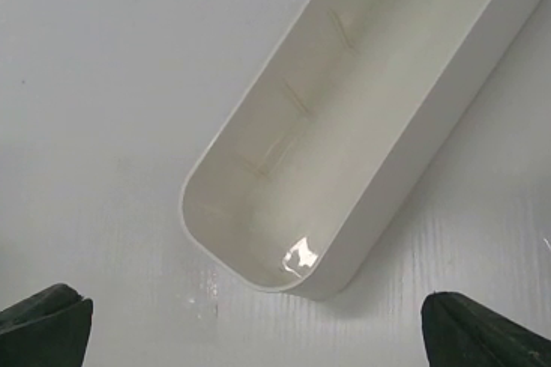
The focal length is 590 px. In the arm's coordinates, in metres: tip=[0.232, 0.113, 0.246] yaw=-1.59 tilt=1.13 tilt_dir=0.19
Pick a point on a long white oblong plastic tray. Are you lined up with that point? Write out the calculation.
Long white oblong plastic tray: at (422, 2)
Where the gripper would land, going straight down: (413, 332)
Offset right in the image ≈ 0.018 m
Offset up in the image ≈ 0.225 m
Image right, in the arm's axes = (cos(yaw), sin(yaw)) = (cos(-1.59), sin(-1.59)) = (-0.019, -1.000)
Image up, in the arm's axes = (-sin(yaw), cos(yaw)) = (1.000, -0.019)
Move = offset right × image right + offset up × image up = 0.018 × (-0.019, -1.000) + 0.225 × (1.000, -0.019) = (0.225, -0.022) m
Target = tip + move = (0.232, 0.113) + (0.225, -0.022) = (0.457, 0.091) m
Distance to move = √(0.225² + (-0.022)²) = 0.226 m
Lined up (within 0.02 m)? 0.226 ≥ 0.02, so no
